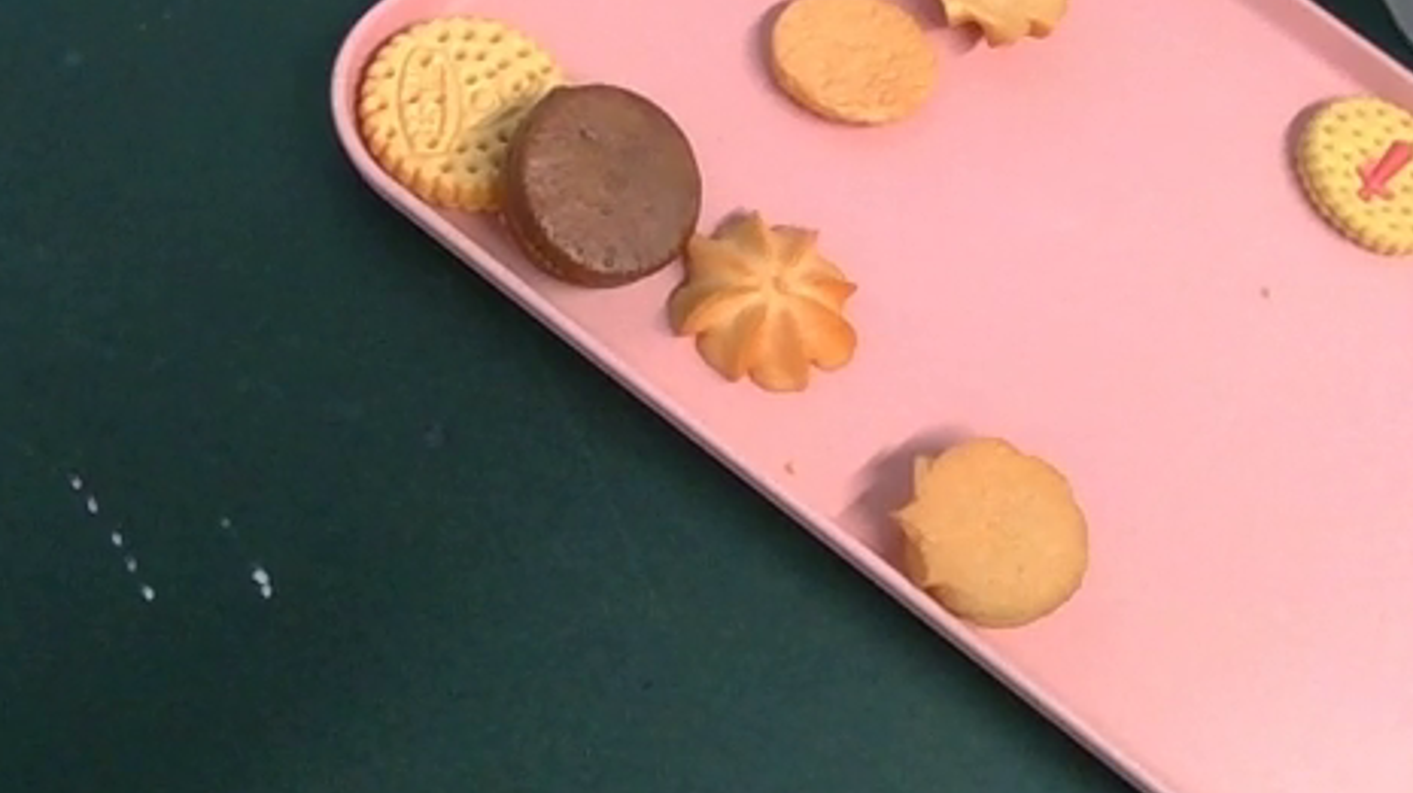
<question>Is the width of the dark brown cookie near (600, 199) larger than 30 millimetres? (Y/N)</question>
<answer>Y.</answer>
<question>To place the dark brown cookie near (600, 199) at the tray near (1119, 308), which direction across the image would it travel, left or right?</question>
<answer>right</answer>
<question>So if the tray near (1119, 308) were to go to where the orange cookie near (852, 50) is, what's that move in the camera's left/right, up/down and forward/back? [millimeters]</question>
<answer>left by 66, then up by 65, then forward by 7</answer>
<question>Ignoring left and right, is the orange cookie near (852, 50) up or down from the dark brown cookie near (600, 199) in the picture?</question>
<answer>up</answer>
